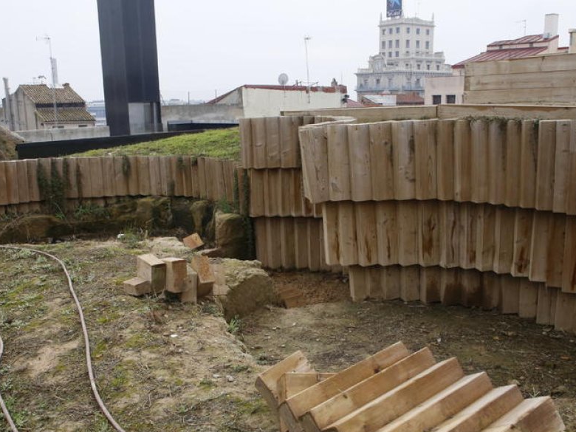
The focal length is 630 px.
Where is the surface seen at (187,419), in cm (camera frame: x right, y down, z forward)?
(-62, 126, 392)

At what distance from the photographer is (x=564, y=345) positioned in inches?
249

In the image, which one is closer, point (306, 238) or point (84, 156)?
point (306, 238)

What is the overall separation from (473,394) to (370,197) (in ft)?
13.7

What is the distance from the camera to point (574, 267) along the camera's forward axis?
6204mm

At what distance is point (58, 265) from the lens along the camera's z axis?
22.7 ft

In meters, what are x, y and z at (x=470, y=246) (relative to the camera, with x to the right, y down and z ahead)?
(2.08, 0.35, 7.19)

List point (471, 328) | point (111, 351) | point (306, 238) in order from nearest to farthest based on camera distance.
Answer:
point (111, 351) < point (471, 328) < point (306, 238)

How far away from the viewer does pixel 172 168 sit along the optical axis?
494 inches

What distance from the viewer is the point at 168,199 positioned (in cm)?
1257

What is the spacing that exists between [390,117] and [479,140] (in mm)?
3965

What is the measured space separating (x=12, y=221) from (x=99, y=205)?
172 cm

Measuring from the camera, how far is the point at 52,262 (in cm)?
701

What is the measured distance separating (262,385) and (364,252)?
13.6 ft

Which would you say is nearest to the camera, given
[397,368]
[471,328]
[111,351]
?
[397,368]

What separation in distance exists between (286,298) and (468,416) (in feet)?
20.7

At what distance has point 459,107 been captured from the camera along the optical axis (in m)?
9.23

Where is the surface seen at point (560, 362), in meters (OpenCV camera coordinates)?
(2.59, 1.40, 5.94)

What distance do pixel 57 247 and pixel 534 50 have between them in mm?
28554

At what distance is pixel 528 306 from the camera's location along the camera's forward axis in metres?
7.00

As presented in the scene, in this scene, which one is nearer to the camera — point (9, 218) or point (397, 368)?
point (397, 368)

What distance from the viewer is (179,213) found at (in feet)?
40.9

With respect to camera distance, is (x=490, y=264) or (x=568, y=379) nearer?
(x=568, y=379)
